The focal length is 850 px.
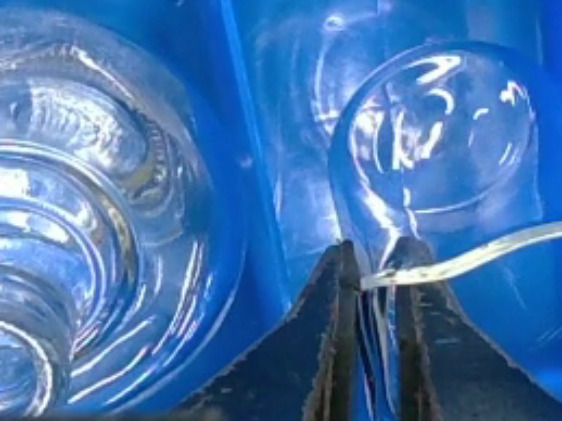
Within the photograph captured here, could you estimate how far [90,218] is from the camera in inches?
5.50

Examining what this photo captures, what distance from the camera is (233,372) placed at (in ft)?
0.302

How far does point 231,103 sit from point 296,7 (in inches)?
1.04

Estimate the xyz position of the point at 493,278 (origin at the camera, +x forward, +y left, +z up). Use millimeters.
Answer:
(227, -58, -19)

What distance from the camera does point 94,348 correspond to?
0.489ft

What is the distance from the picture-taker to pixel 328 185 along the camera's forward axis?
0.684ft

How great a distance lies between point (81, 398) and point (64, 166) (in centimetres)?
4.4

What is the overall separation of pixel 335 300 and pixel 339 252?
0.024 metres

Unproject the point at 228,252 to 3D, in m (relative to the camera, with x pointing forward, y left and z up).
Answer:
(0.164, 0.009, -0.008)

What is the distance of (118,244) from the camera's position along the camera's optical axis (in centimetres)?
14.4

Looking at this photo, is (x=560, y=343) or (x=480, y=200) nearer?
(x=480, y=200)

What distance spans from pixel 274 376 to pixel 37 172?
0.065 metres

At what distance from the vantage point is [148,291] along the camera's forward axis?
0.495 feet

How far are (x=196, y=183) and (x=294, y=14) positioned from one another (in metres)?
0.057

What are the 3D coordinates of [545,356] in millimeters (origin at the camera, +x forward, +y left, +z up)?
(237, -75, -42)

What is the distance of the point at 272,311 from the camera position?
21.2cm

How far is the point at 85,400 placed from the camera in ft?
0.520

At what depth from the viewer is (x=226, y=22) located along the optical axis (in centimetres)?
18.1

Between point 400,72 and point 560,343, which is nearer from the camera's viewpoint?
point 400,72
